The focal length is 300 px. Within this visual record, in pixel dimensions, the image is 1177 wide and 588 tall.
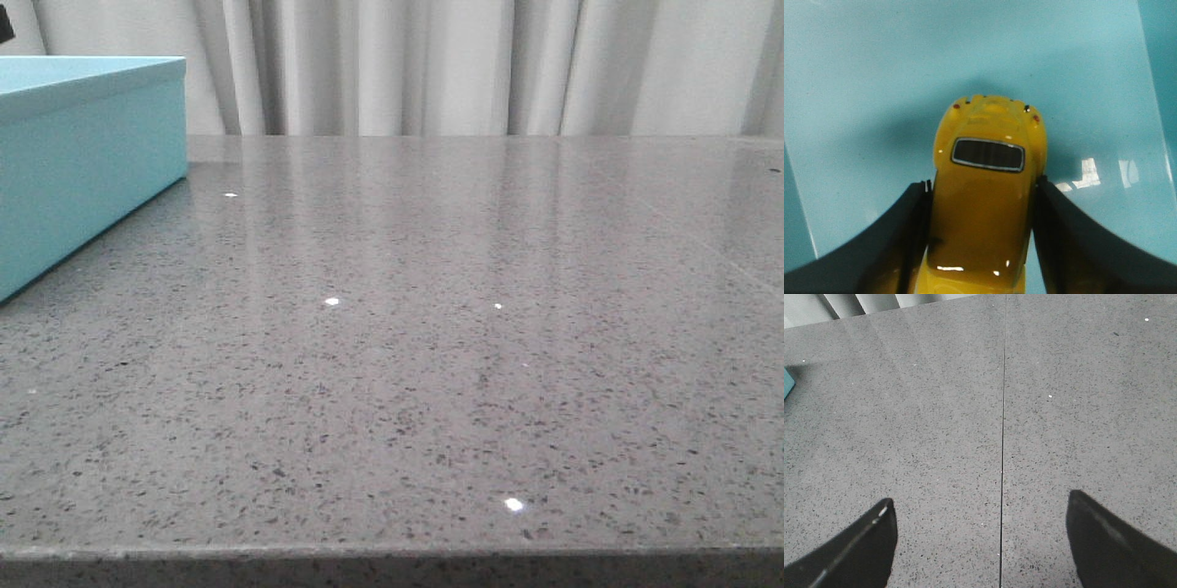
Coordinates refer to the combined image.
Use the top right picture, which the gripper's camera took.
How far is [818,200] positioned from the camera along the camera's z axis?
18.8cm

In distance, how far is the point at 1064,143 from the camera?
17.7cm

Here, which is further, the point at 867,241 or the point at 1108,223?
the point at 1108,223

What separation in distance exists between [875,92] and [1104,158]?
0.141 metres

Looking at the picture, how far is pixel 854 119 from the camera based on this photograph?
0.184 meters

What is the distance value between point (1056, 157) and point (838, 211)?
138 millimetres

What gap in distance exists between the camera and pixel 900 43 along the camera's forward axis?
180 mm

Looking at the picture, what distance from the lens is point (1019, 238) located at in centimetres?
10.4

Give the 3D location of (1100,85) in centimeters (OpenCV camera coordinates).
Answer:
(6.8, -2.7, 17.3)

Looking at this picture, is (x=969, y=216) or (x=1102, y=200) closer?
(x=969, y=216)

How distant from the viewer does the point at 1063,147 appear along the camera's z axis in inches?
6.96

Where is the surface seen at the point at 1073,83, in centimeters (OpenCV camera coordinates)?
(5.3, -2.9, 17.4)

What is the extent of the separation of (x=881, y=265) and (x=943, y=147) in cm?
5.5

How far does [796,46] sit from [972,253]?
0.543 feet

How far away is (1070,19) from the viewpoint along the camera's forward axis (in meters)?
0.172

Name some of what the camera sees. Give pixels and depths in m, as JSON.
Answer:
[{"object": "blue box", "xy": [876, 73], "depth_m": 0.182}, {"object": "yellow beetle", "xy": [989, 184], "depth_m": 0.104}]

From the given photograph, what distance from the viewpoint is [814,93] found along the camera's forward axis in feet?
0.607

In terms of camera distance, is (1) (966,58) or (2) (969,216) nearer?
(2) (969,216)
